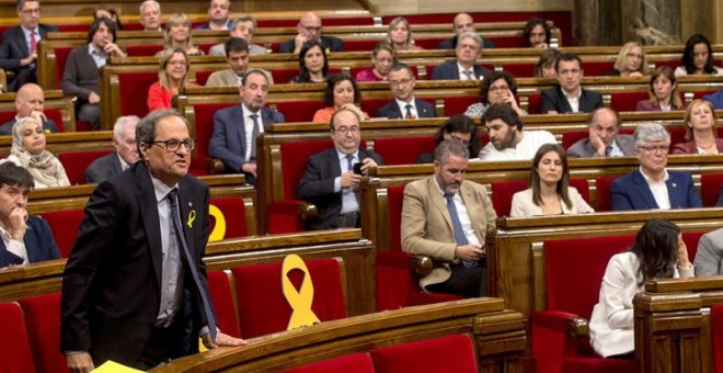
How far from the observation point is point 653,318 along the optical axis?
6.73 m

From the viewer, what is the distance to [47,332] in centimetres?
614

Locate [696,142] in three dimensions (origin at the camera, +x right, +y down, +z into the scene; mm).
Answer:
(1334, -177, 11555)

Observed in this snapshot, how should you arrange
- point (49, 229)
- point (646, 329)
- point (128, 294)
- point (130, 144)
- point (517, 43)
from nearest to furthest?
point (128, 294) < point (646, 329) < point (49, 229) < point (130, 144) < point (517, 43)

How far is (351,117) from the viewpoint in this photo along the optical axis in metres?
10.7

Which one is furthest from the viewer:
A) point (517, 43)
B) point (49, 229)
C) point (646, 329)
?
point (517, 43)

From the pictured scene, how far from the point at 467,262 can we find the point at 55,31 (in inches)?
248

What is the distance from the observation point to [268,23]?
17844 millimetres

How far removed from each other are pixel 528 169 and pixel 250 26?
4.94 metres

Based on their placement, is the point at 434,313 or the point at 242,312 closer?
the point at 434,313

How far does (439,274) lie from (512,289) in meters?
1.13

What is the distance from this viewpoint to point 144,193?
5.64m

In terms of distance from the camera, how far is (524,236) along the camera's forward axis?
8.28 m

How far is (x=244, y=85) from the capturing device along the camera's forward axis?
11.9 meters

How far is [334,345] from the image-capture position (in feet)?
17.3

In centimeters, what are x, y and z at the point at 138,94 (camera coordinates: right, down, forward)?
(-102, -42, 1330)

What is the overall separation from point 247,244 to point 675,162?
11.9 feet

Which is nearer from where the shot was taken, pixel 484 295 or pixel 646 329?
pixel 646 329

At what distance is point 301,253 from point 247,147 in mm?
4558

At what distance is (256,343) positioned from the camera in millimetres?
5020

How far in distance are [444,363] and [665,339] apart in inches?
51.1

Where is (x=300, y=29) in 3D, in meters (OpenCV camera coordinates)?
(-0.32, -0.82, 15.03)

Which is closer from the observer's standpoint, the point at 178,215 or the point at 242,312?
the point at 178,215
